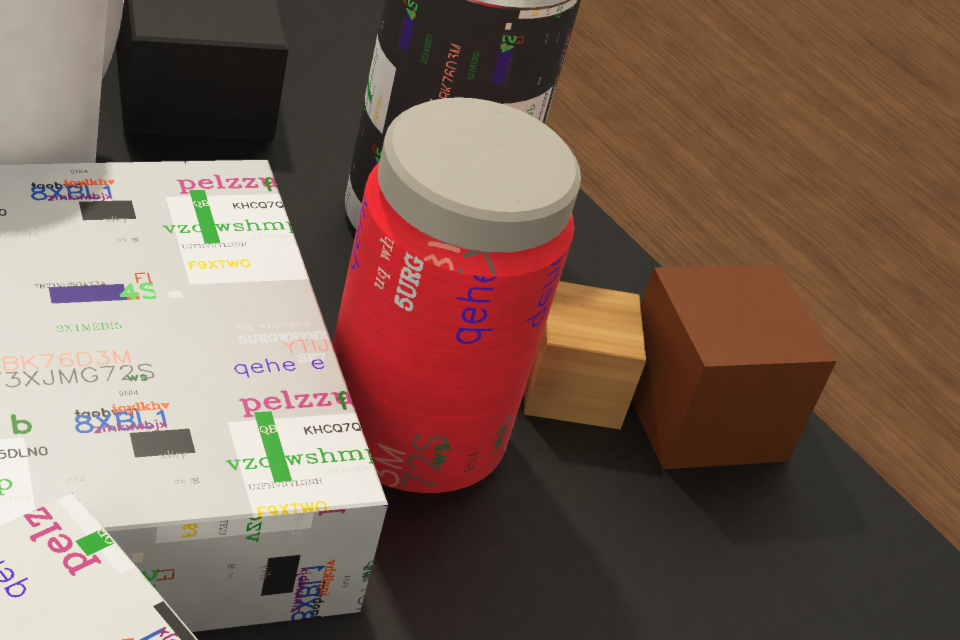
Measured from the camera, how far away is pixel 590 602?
1.725 feet

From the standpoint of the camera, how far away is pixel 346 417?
493 millimetres

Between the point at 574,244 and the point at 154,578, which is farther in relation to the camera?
the point at 574,244

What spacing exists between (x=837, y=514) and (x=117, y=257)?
256mm

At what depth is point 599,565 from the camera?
53.8 cm

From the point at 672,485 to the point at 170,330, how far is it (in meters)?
0.179

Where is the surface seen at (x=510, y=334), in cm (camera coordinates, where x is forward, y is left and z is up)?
(49.9, -0.9, -0.4)

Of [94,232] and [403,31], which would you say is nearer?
[94,232]

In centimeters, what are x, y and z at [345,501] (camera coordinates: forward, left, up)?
(46.8, 3.7, -5.0)

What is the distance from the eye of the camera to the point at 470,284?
0.480m

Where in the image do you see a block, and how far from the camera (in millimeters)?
(727, 365), 548 millimeters

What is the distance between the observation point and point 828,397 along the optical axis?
173.9 cm

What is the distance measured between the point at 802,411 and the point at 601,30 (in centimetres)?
167.0

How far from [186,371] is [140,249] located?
55mm

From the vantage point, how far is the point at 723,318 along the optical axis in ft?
1.857

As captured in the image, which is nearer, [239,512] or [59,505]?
[59,505]

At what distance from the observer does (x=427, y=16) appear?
561 millimetres

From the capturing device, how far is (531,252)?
485 millimetres
